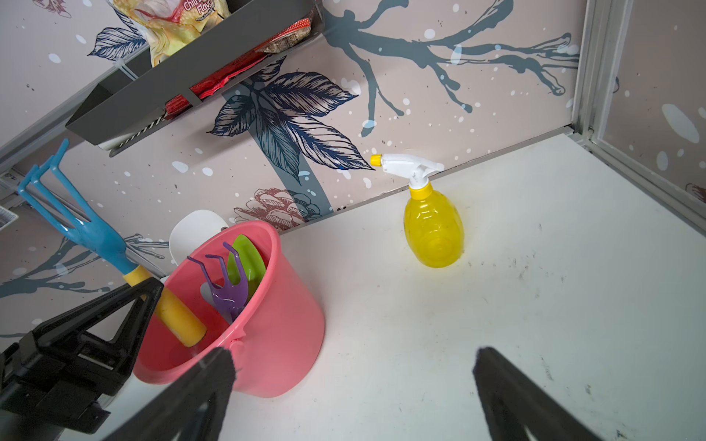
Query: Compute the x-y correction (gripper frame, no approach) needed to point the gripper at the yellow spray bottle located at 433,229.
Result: 11.0 cm to the right, 8.4 cm down.
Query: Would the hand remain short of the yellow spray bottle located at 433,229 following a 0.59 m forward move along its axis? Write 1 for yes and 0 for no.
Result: 0
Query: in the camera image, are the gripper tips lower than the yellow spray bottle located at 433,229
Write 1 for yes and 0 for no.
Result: 1.
